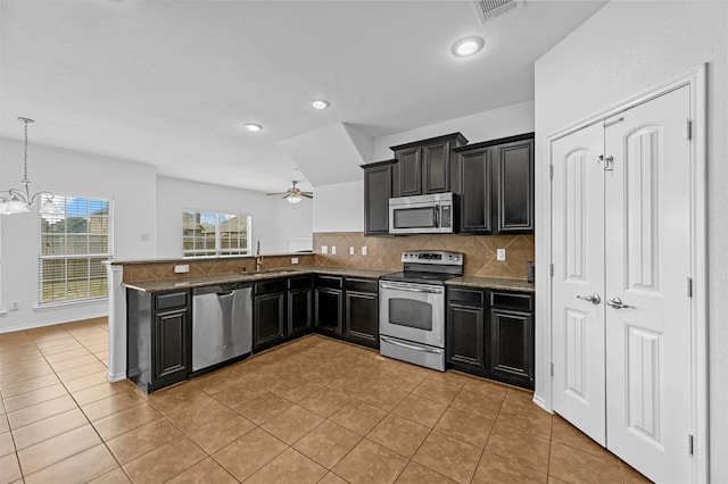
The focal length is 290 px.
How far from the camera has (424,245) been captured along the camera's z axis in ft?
12.9

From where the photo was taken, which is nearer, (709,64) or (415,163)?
(709,64)

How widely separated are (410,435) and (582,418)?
122 cm

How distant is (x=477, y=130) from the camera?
3.56m

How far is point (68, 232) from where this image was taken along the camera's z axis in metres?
5.07

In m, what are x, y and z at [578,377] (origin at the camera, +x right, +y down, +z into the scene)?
(1.54, 0.98, 2.11)

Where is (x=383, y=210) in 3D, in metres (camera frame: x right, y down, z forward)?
(0.27, -0.42, 3.92)

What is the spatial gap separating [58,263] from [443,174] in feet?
20.9

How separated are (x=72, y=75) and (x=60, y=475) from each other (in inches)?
122

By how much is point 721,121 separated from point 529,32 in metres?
1.30

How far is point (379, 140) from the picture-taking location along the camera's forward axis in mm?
4414

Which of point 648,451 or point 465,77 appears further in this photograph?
point 465,77

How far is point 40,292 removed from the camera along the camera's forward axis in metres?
4.69

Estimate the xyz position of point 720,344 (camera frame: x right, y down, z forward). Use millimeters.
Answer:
(1653, 477, 1357)

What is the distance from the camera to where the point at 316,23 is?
2004 millimetres

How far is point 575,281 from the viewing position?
6.97 feet

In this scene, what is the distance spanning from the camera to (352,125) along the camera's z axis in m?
3.92

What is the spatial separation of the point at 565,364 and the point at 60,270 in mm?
7210

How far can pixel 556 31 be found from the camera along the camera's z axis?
211cm

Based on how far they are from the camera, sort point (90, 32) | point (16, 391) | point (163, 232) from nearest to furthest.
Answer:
point (90, 32) → point (16, 391) → point (163, 232)

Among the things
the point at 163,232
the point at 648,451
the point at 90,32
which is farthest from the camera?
the point at 163,232

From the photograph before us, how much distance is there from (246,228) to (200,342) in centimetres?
666

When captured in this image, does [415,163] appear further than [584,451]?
Yes
